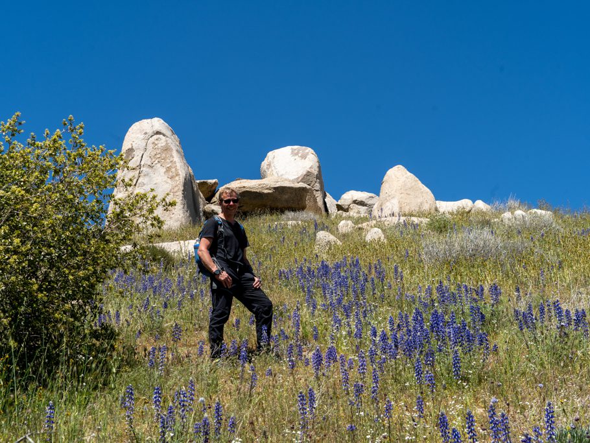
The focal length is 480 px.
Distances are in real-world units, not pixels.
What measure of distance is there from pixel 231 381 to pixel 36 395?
1792mm

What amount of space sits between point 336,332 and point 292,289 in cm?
278

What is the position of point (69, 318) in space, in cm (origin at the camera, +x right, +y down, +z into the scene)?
(-234, 100, 498)

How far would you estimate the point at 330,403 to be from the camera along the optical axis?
13.6 feet

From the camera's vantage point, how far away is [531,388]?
435 centimetres

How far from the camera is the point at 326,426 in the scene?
3.83 m

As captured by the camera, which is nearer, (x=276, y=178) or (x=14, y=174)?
(x=14, y=174)

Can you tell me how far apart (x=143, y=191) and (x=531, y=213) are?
44.2 feet

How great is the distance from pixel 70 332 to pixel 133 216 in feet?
4.93

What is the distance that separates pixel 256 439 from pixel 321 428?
537mm

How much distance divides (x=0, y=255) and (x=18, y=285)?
0.41 meters

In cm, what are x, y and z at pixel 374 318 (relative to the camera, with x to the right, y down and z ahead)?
(108, 132, 655)

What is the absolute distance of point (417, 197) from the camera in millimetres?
21188

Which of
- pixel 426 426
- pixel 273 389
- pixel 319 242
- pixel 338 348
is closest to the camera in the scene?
pixel 426 426

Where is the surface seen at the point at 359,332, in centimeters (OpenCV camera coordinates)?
(74, 127, 553)

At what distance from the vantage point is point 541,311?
5.51m

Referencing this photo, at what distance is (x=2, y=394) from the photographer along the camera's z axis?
4.15m

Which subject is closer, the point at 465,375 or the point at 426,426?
the point at 426,426

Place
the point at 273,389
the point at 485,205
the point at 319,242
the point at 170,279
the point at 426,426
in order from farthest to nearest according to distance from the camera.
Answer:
the point at 485,205 > the point at 319,242 > the point at 170,279 > the point at 273,389 > the point at 426,426

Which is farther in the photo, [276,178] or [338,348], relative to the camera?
[276,178]

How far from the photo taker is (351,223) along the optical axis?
1532 cm

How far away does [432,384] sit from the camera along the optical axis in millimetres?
3875

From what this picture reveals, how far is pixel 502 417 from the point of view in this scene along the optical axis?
3006mm
